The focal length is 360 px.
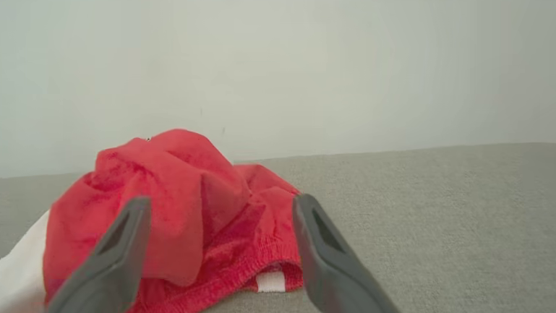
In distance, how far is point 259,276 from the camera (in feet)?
0.791

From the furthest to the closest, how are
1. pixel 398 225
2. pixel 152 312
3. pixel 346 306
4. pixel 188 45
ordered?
pixel 188 45, pixel 398 225, pixel 152 312, pixel 346 306

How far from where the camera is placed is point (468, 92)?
60.8 centimetres

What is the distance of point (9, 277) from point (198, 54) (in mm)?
492

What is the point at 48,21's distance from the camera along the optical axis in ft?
1.882

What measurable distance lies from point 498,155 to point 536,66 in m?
0.239

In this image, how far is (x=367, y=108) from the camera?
2.035 ft

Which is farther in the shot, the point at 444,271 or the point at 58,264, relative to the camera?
the point at 444,271

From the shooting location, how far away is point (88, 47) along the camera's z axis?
588 mm

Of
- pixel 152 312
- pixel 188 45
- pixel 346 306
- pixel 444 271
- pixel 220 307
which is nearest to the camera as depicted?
pixel 346 306

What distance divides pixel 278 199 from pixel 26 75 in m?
0.586

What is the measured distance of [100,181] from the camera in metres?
0.208

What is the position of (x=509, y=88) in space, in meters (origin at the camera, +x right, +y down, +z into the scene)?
(0.357, -0.103, 0.605)

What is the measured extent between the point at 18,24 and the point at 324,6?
1.653 ft

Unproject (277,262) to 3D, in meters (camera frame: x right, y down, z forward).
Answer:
(0.000, 0.073, 0.239)

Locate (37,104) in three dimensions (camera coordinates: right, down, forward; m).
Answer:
(-0.443, -0.099, 0.623)

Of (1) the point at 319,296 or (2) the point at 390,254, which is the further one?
(2) the point at 390,254

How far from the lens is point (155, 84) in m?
0.610

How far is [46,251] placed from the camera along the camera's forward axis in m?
0.164

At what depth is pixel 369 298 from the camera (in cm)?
7.3

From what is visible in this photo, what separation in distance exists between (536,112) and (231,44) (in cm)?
49.6

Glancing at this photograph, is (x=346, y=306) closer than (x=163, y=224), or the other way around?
(x=346, y=306)

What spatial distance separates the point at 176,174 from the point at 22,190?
35.3cm
